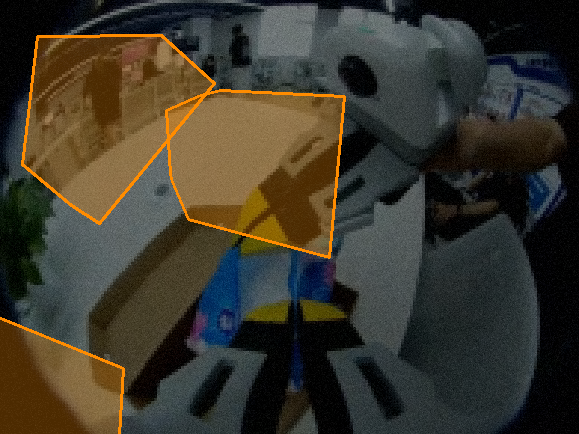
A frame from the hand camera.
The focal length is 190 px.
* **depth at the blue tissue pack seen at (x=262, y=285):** 12.2 centimetres.
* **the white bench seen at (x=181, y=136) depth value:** 57.2 centimetres.
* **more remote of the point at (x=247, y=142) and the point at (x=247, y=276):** The point at (x=247, y=142).
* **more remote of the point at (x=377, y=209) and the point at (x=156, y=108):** The point at (x=156, y=108).
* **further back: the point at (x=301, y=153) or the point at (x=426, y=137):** The point at (x=301, y=153).
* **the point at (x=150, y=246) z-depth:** 24.5 centimetres.
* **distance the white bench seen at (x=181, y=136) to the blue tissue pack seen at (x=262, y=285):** 69.3 centimetres.
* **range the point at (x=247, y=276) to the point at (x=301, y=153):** 9.1 centimetres.
